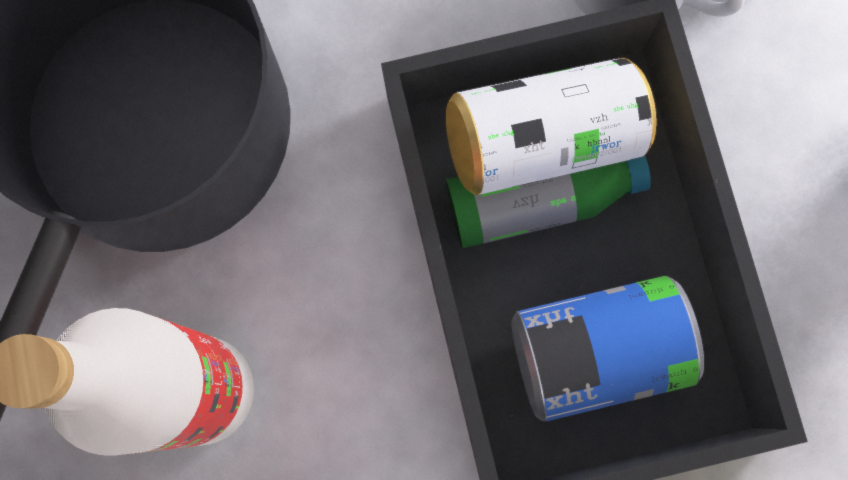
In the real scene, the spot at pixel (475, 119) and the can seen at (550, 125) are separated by 47 millimeters, point to point.
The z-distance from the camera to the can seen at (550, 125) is 619 millimeters.
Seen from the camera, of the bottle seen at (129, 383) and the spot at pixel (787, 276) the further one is the spot at pixel (787, 276).
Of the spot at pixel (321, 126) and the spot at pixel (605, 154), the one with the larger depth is the spot at pixel (321, 126).
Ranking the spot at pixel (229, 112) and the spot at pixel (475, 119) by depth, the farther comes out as the spot at pixel (229, 112).
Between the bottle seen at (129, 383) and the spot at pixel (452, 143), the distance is 271 millimeters.
